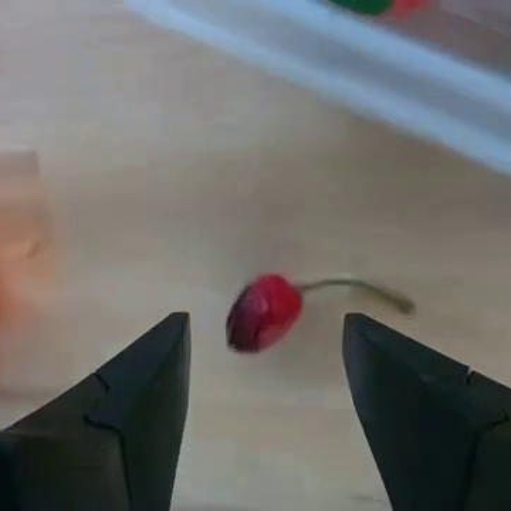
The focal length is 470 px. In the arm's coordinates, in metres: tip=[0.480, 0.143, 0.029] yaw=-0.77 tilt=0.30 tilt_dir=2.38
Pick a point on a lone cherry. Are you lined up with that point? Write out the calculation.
Lone cherry: at (266, 311)
Spot straight below the gripper: (292, 303)
Error right in the picture ≈ -0.006 m
Error up in the picture ≈ -0.001 m
Picture right, in the arm's axes = (cos(yaw), sin(yaw)) = (cos(-0.77), sin(-0.77)) = (0.718, -0.696)
Picture up, in the arm's axes = (-sin(yaw), cos(yaw)) = (0.696, 0.718)
Move = error right · picture right + error up · picture up = -0.006 · (0.718, -0.696) + (-0.001) · (0.696, 0.718) = (-0.005, 0.003) m
Target = tip + move = (0.480, 0.143) + (-0.005, 0.003) = (0.475, 0.146) m
Distance to move = √((-0.005)² + 0.003²) = 0.006 m
Lined up (within 0.02 m)? 0.006 < 0.02, so yes
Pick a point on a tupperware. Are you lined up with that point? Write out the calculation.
Tupperware: at (423, 85)
Spot straight below the gripper: (292, 303)
Error right in the picture ≈ 0.026 m
Error up in the picture ≈ 0.055 m
Picture right, in the arm's axes = (cos(yaw), sin(yaw)) = (cos(-0.77), sin(-0.77)) = (0.718, -0.696)
Picture up, in the arm's axes = (-sin(yaw), cos(yaw)) = (0.696, 0.718)
Move = error right · picture right + error up · picture up = 0.026 · (0.718, -0.696) + 0.055 · (0.696, 0.718) = (0.057, 0.021) m
Target = tip + move = (0.480, 0.143) + (0.057, 0.021) = (0.537, 0.164) m
Distance to move = √(0.057² + 0.021²) = 0.061 m
Lined up (within 0.02 m)? 0.061 ≥ 0.02, so no
